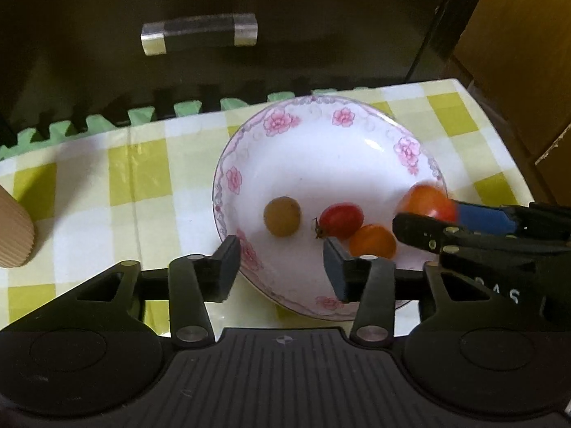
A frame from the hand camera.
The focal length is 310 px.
In the camera view, does sliding the small red tomato at x=341, y=221 toward the metal handle at x=199, y=33 mean moving it right or left?
=> left
After turning this image 90 degrees to the left, is the metal handle at x=199, y=33 in the bottom or top half?
=> bottom
